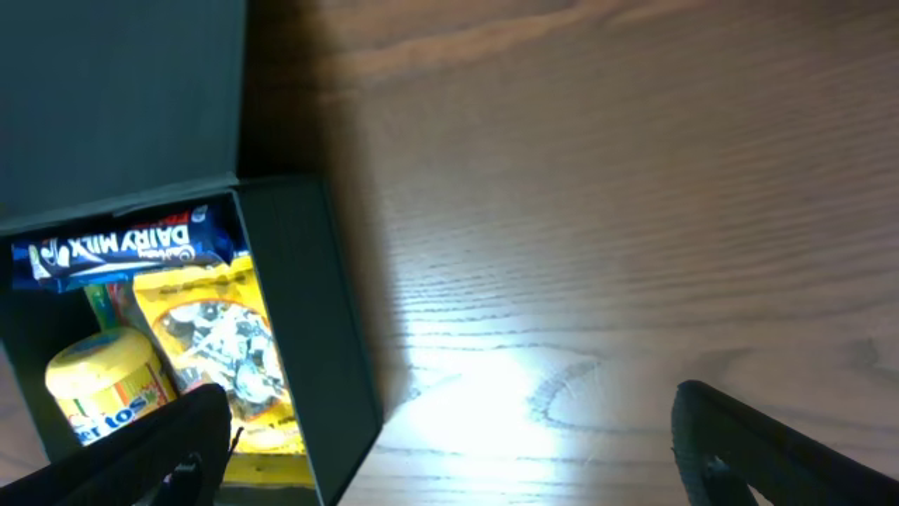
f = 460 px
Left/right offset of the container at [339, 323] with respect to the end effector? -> Looks like 6.6 centimeters left.
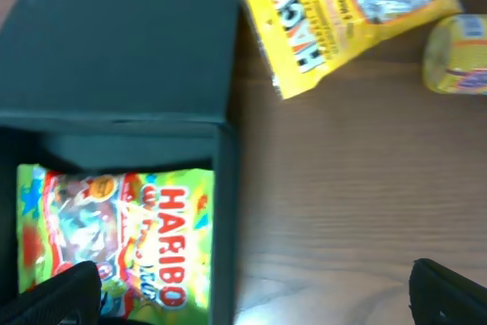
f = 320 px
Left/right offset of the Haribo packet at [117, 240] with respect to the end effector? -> Looks like 11.6 centimeters left.
